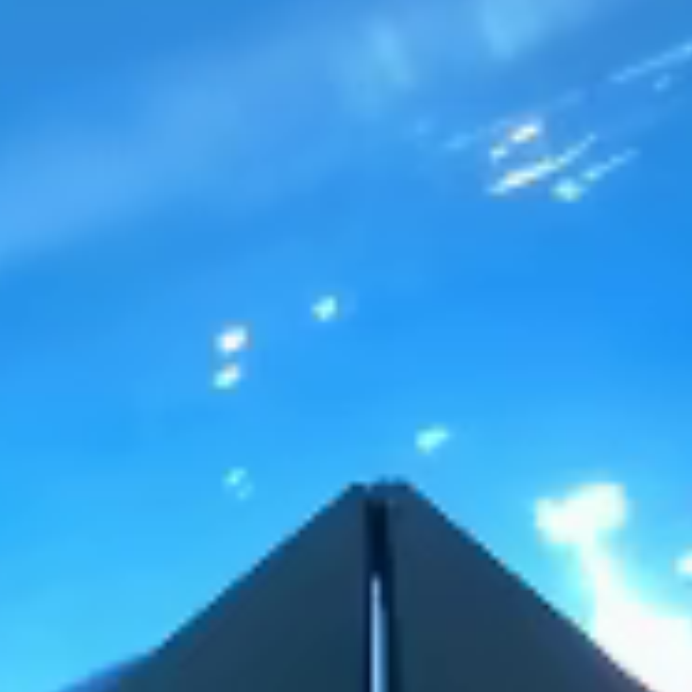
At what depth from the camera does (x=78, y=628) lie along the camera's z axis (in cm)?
49.4

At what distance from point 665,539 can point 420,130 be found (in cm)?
14.1

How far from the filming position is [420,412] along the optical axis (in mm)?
501

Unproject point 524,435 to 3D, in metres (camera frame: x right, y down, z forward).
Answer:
(0.049, 0.024, 0.494)

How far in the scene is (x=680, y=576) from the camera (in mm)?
473

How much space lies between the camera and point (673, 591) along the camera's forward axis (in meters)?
0.472

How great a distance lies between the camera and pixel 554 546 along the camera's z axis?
481 mm

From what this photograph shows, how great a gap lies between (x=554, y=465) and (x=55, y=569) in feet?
0.462

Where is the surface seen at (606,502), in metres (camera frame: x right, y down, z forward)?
(0.069, 0.042, 0.483)

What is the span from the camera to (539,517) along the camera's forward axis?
0.485 meters

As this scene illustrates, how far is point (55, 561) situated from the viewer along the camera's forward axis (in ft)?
1.646

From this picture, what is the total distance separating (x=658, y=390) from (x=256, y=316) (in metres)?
0.116

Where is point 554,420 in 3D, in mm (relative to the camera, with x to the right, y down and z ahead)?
(57, 20, 494)

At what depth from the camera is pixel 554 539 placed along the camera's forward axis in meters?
0.482

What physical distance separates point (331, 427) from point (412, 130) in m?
0.094

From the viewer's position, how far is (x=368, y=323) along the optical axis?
51.5 cm
